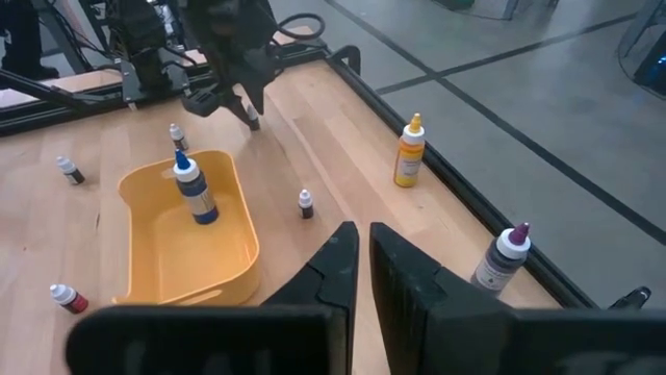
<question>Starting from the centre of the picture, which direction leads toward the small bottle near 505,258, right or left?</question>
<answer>Right</answer>
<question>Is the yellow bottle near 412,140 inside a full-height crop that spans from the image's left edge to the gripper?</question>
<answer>No</answer>
